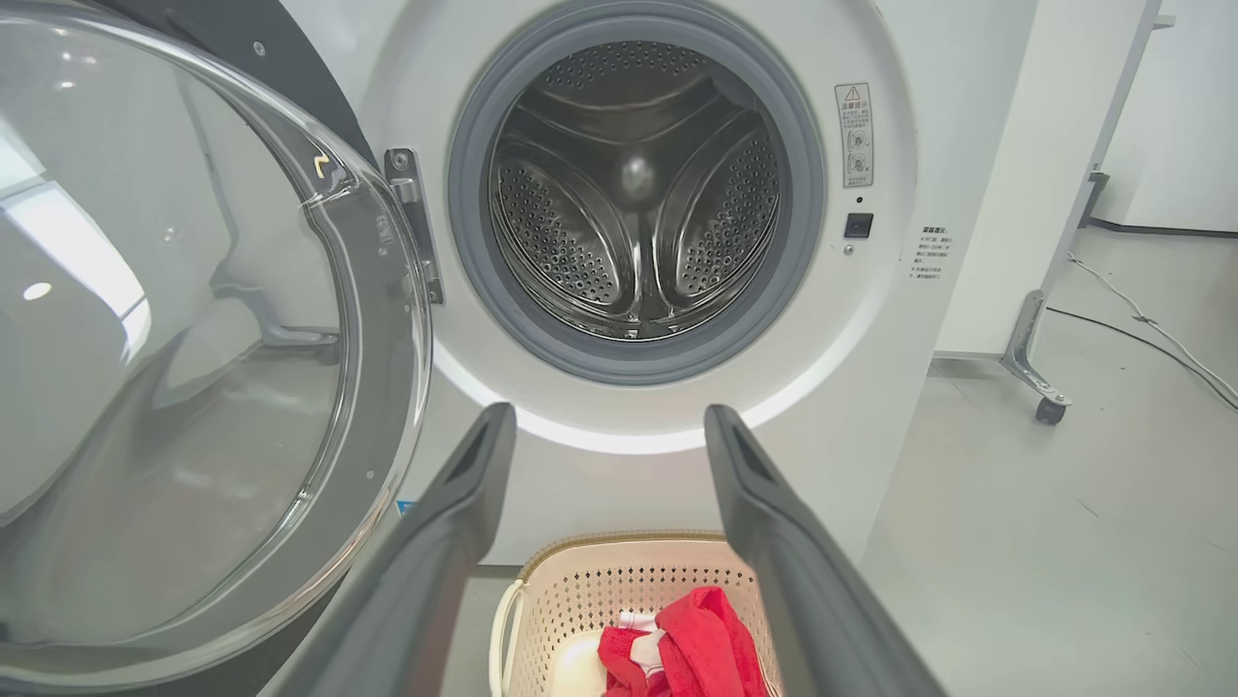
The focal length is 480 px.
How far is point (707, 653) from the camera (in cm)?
37.1
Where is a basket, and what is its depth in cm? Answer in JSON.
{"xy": [600, 574], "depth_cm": 50.0}
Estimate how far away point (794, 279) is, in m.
0.42
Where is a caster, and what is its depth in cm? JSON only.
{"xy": [1050, 409], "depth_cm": 90.0}
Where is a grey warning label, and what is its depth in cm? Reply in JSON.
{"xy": [853, 93], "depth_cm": 35.2}
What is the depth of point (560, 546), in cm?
47.7
